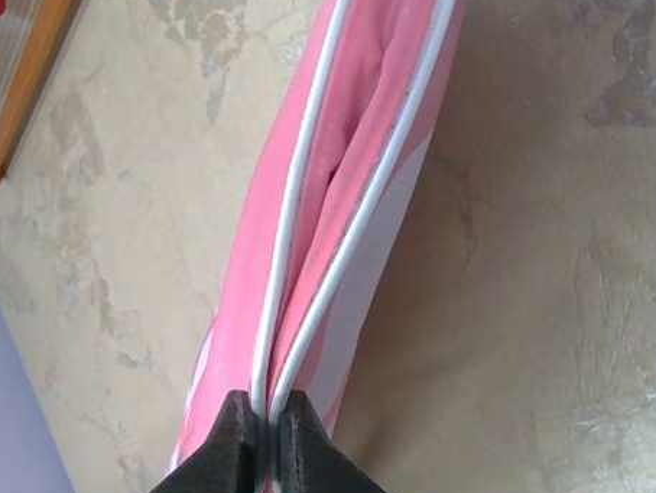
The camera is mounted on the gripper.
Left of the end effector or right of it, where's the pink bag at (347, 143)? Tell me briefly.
Measured against the claw, the pink bag at (347, 143) lies right.
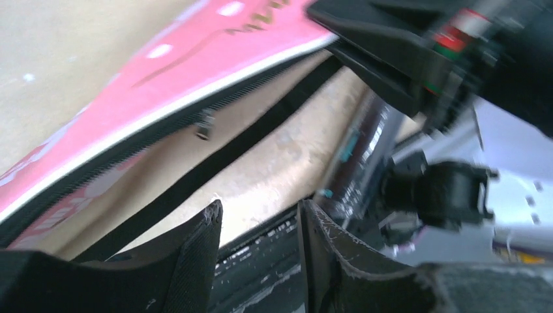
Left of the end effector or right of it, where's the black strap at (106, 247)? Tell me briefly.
Measured against the claw, the black strap at (106, 247) lies left.
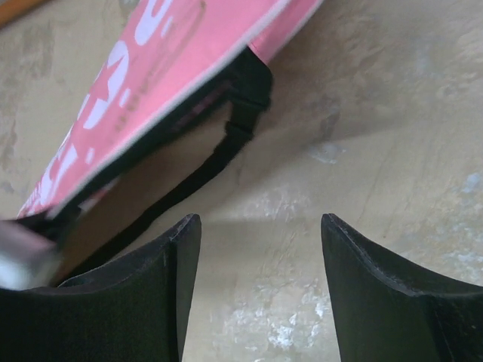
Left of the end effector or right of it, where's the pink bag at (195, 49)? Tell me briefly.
Measured against the claw, the pink bag at (195, 49) lies left.
